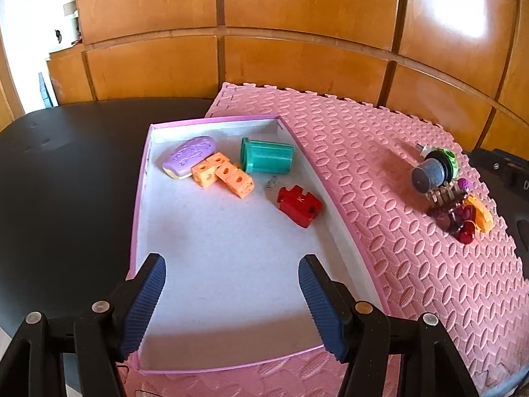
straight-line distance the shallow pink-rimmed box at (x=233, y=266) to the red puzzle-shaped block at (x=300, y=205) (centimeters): 8.8
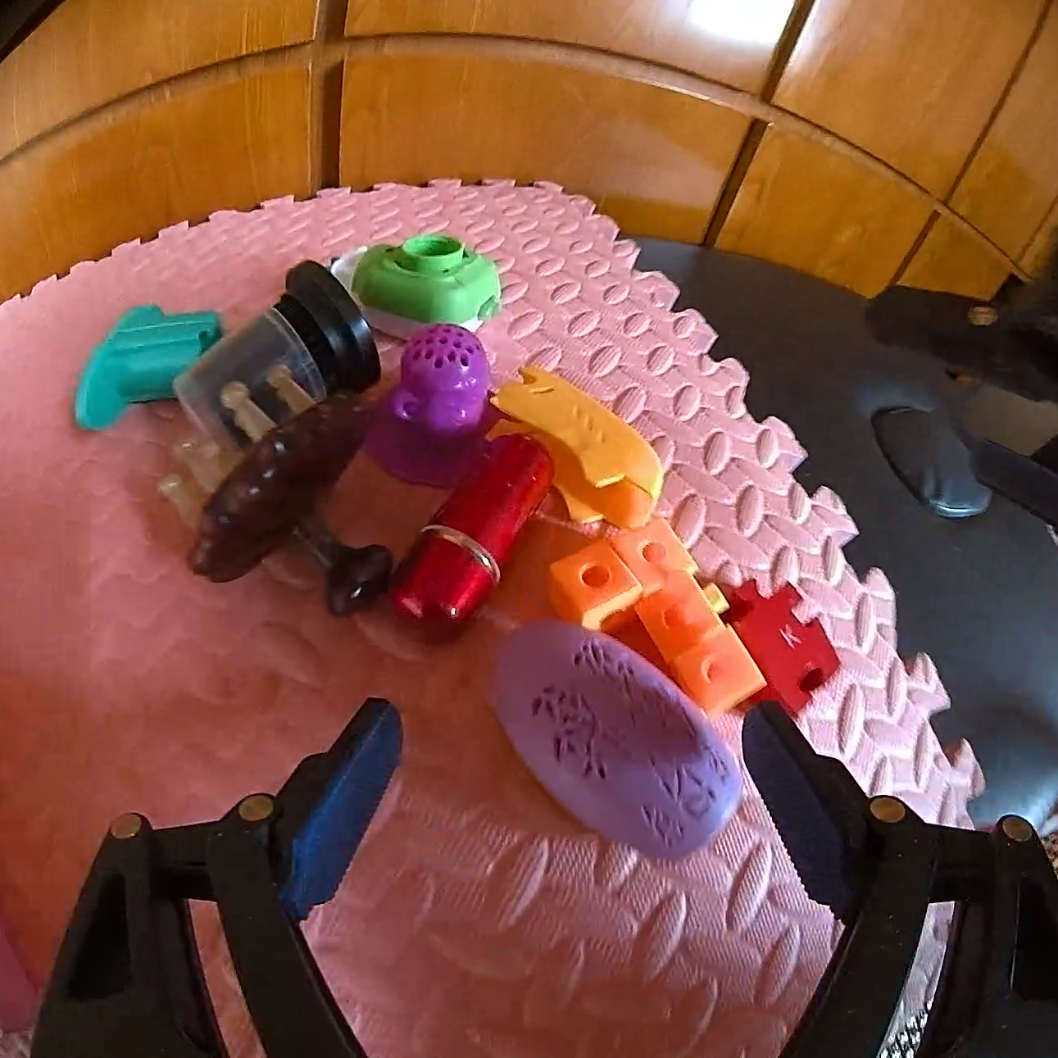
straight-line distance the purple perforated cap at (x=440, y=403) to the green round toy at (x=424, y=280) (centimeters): 6.9
